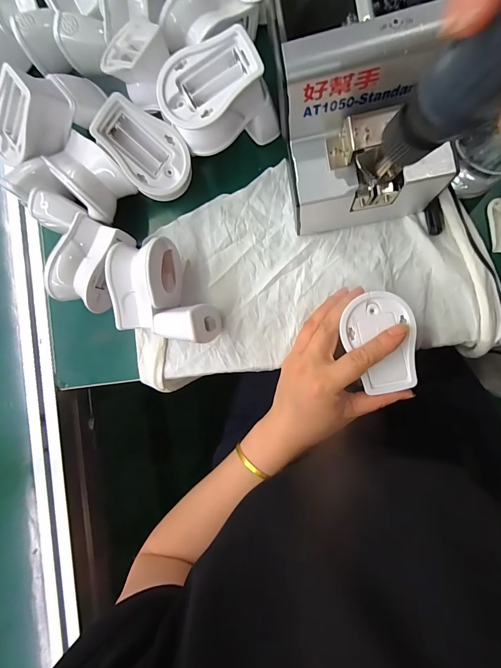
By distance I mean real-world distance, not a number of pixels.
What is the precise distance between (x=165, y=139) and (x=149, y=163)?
27 mm

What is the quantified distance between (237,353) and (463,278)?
0.235 metres

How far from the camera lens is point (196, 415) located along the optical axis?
114.3 cm

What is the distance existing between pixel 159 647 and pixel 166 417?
918mm

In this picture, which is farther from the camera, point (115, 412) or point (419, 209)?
point (115, 412)

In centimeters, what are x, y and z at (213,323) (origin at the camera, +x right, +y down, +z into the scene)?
(-3.7, -1.1, 32.7)

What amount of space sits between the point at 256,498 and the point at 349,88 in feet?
1.029

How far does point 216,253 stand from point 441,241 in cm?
23.2

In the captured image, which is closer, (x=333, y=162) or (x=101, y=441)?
(x=333, y=162)

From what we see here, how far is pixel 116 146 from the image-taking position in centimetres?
30.6

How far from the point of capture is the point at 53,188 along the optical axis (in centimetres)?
33.6

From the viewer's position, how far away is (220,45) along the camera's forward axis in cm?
27.1

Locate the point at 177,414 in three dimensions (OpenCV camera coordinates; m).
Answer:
(-0.249, 0.276, 1.113)

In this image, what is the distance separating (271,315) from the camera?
350mm

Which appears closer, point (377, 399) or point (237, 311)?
point (377, 399)

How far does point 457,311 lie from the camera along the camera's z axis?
0.319 metres

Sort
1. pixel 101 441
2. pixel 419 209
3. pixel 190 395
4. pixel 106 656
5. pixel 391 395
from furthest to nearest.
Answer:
pixel 190 395 → pixel 101 441 → pixel 419 209 → pixel 391 395 → pixel 106 656

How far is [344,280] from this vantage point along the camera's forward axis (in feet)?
1.112

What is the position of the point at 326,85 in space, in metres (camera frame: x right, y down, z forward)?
(0.051, -0.168, 0.220)

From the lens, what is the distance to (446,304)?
0.322 m

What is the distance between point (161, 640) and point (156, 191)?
361mm

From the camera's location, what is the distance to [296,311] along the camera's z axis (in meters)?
0.344

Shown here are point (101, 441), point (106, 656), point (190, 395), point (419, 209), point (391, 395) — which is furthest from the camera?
point (190, 395)
